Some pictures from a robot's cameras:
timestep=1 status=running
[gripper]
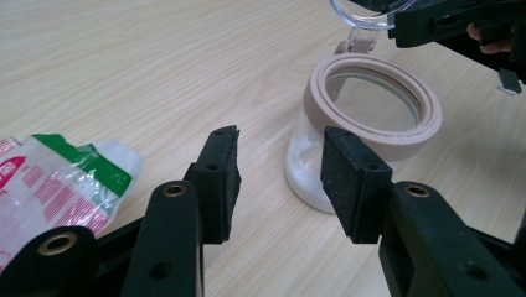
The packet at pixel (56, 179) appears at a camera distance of 13.8 cm.
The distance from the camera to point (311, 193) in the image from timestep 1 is 20.2 cm.
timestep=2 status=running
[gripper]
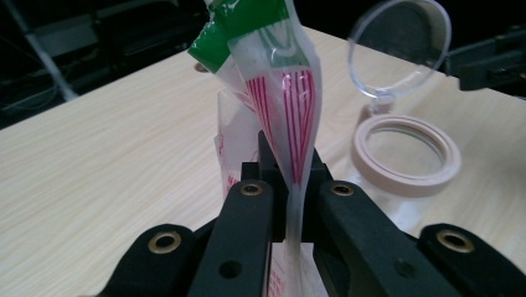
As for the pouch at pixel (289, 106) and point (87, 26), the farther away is point (87, 26).
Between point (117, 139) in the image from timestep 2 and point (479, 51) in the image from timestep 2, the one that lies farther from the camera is point (117, 139) in the image from timestep 2.
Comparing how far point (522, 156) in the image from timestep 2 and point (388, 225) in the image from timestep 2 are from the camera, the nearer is point (388, 225) in the image from timestep 2.
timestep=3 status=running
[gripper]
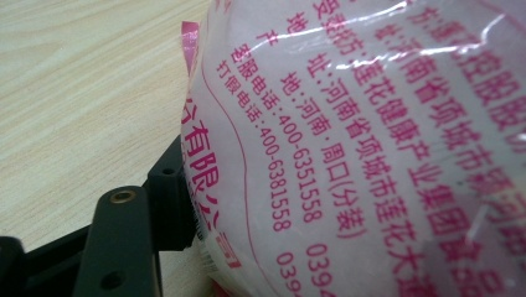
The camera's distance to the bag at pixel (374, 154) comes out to 5.0 cm.
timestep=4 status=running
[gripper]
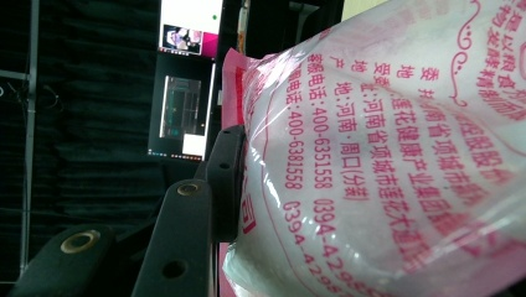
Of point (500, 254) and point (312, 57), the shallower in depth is point (500, 254).
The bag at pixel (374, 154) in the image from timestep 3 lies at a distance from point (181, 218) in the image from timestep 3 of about 5.2 cm.
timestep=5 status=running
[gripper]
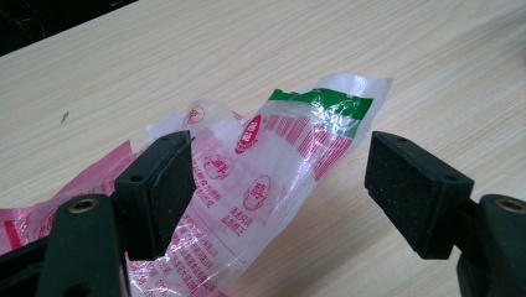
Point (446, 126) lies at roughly 19.3 cm from the camera.
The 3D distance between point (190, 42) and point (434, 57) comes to 25.6 cm.
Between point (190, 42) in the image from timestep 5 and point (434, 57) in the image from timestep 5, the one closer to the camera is point (434, 57) in the image from timestep 5.
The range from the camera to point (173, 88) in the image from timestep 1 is 27.9 cm.
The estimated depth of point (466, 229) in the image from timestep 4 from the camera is 6.5 cm.
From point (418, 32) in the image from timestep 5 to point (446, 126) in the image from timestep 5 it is 11.8 cm.
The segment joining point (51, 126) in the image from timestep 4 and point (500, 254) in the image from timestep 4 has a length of 239.5 cm.
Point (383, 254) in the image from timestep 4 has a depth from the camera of 6.5 cm.
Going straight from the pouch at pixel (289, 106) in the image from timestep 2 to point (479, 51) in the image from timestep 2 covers 25.7 cm.
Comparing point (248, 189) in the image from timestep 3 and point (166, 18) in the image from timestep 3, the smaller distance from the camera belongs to point (248, 189) in the image from timestep 3.
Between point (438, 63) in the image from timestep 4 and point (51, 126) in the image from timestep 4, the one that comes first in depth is point (438, 63) in the image from timestep 4.
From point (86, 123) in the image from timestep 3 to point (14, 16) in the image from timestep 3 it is 9.3 cm.
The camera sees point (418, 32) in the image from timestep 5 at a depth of 25.8 cm.
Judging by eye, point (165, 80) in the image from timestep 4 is 166.2 cm from the camera.
